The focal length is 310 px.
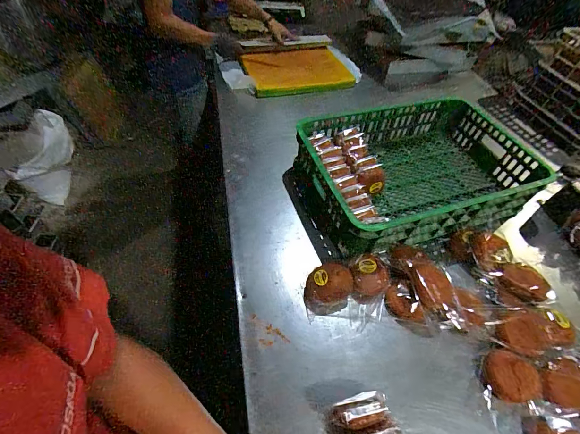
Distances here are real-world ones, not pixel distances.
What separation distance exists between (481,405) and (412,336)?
0.163 m

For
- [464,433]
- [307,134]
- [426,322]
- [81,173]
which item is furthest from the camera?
[307,134]

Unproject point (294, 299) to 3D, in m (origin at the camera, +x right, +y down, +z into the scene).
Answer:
(0.009, 0.188, 0.699)

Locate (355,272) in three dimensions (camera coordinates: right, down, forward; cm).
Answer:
(15.1, 12.9, 71.5)

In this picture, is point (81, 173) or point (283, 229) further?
point (283, 229)

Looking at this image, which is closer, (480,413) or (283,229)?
(480,413)

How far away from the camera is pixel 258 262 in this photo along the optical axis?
75.1 cm

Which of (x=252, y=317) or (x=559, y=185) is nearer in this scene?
(x=252, y=317)

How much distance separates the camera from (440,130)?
105.8 cm

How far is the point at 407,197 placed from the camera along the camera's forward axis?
90.1 centimetres

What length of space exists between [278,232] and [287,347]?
284 millimetres

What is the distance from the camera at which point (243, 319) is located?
661 mm

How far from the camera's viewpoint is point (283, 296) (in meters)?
0.705

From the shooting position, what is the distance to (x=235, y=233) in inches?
31.29

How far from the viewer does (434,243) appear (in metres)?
0.810

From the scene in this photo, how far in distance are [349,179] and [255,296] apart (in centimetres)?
38.1

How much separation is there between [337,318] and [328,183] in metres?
0.322

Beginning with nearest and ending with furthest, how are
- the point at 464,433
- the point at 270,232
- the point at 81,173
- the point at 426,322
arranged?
1. the point at 81,173
2. the point at 464,433
3. the point at 426,322
4. the point at 270,232

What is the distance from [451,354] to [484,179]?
0.613m

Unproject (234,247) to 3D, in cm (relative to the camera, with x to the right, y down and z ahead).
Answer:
(-13.9, 7.5, 76.6)

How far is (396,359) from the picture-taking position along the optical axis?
0.630 metres

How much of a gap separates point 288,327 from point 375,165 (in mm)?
488

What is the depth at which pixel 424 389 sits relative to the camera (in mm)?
601
